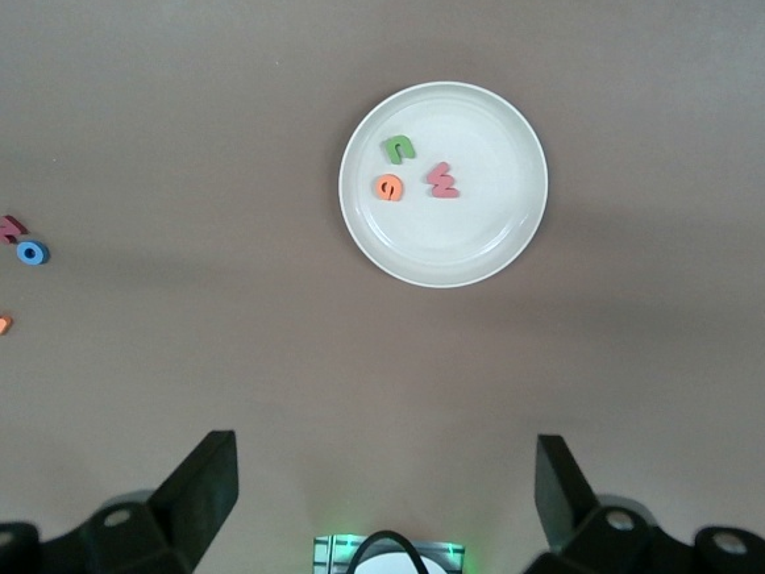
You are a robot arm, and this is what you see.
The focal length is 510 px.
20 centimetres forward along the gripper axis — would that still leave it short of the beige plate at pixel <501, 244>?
Yes.

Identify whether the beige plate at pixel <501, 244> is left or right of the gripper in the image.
right

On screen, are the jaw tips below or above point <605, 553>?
Above.

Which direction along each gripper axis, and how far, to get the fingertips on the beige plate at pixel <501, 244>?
9.1 centimetres right; 3.5 centimetres up; 35.5 centimetres forward.

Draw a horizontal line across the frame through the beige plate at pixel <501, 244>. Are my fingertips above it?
No.

